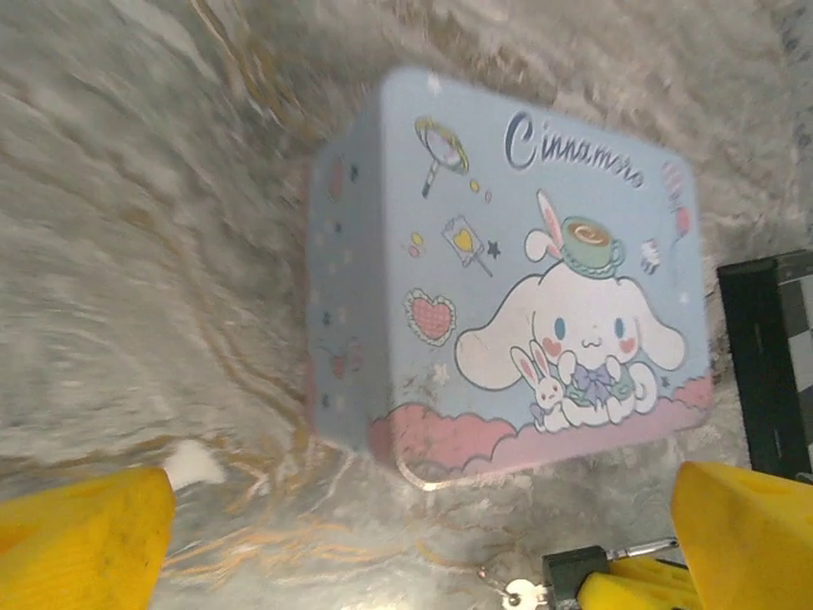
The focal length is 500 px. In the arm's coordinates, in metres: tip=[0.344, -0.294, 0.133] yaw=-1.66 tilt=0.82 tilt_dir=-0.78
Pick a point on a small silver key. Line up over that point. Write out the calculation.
Small silver key: at (518, 592)
Spot straight below the gripper: (247, 438)
Error right in the picture ≈ 0.140 m
Error up in the picture ≈ -0.085 m
Picture right, in the arm's axes = (cos(yaw), sin(yaw)) = (cos(-1.66), sin(-1.66)) = (-0.089, -0.996)
Picture up, in the arm's axes = (-sin(yaw), cos(yaw)) = (0.996, -0.089)
Move = error right · picture right + error up · picture up = 0.140 · (-0.089, -0.996) + (-0.085) · (0.996, -0.089) = (-0.097, -0.132) m
Target = tip + move = (0.344, -0.294) + (-0.097, -0.132) = (0.247, -0.426) m
Distance to move = √((-0.097)² + (-0.132)²) = 0.164 m
Lined up before moving (within 0.02 m)? 0.164 ≥ 0.02, so no
